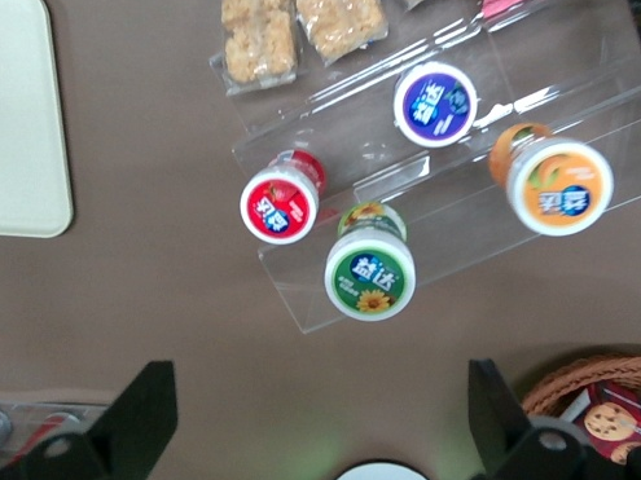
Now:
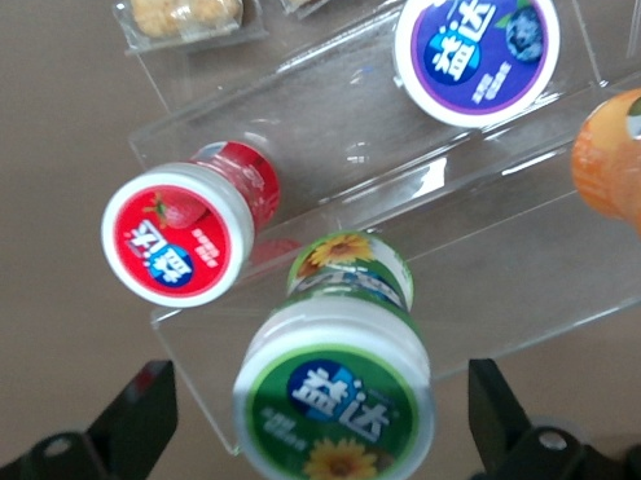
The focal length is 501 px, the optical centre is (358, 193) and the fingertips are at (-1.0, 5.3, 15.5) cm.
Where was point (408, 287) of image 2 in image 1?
[403, 230]
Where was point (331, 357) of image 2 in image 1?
[369, 252]
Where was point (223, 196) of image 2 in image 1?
[304, 183]
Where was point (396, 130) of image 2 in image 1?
[395, 141]
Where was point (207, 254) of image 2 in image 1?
[297, 214]
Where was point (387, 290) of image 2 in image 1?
[392, 228]
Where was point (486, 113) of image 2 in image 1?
[440, 140]
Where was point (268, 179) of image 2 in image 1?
[319, 172]
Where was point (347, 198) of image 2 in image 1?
[367, 183]
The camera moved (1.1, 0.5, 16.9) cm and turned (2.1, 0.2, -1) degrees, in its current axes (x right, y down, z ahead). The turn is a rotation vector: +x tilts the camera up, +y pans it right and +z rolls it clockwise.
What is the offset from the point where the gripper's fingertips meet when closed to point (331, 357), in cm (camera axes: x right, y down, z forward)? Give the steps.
In image 1: (369, 252)
Lens distortion: small
Without the rotation = (369, 252) rotated by (-2.1, -0.2, 1) degrees = (366, 271)
Parallax in y = 271 - 357 = -86 px
Pixels from centre = 271 - 193 = 78 px
Depth = (focal length × move down - pixels from centre × move ahead) / parallax = (501 × 0.5 - 78 × 16.9) / (-86) = (250.5 - 1318.2) / (-86) = -1067.7 / (-86) = 12.4 cm
Right of the camera = (x - centre x) × depth / focal length = (331 - 358) × 12.4 / 501 = -0.7 cm
Down from the camera = (y - centre y) × depth / focal length = (357 - 193) × 12.4 / 501 = 4.1 cm
From the fingertips = (right, down, depth) - fingertips = (-0.7, 4.1, 12.4) - (-1.0, 5.3, 15.5) = (0.3, -1.2, -3.1) cm
Between the fingers? maybe
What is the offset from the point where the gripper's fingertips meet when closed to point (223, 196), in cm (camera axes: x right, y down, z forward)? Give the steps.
In image 1: (304, 183)
Lens distortion: small
Without the rotation = (304, 183) rotated by (-2.1, -0.2, 1) degrees = (302, 200)
Parallax in x = 302 - 223 = 79 px
Pixels from centre = 302 - 358 = -56 px
Depth = (focal length × move right - pixels from centre × move ahead) / parallax = (501 × 1.1 - (-56) × 16.9) / 79 = (551.1 - (-946.4)) / 79 = 1497.5 / 79 = 19.0 cm
Right of the camera = (x - centre x) × depth / focal length = (223 - 358) × 19.0 / 501 = -5.1 cm
Down from the camera = (y - centre y) × depth / focal length = (196 - 193) × 19.0 / 501 = 0.1 cm
From the fingertips = (right, down, depth) - fingertips = (-5.1, 0.1, 19.0) - (-1.0, 5.3, 15.5) = (-4.1, -5.2, 3.5) cm
Between the fingers? no
